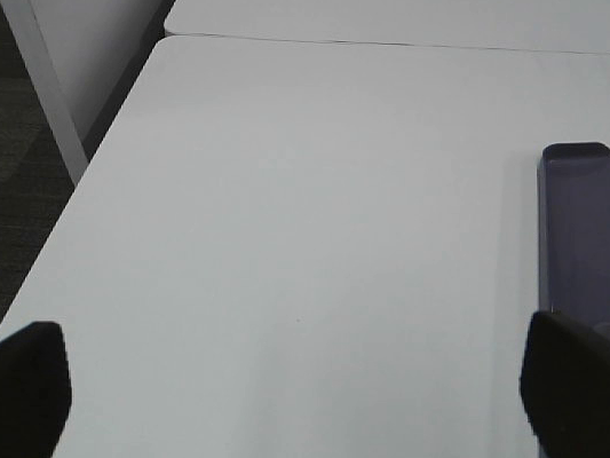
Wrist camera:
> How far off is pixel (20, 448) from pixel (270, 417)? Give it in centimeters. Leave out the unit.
30.2
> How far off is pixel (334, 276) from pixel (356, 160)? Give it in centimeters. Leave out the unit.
14.0
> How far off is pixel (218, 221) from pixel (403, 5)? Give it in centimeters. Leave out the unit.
42.4
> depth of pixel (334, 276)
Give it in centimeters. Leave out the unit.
46.3
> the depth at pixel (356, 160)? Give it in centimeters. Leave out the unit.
55.1
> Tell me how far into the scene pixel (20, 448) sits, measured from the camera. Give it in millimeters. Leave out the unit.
101
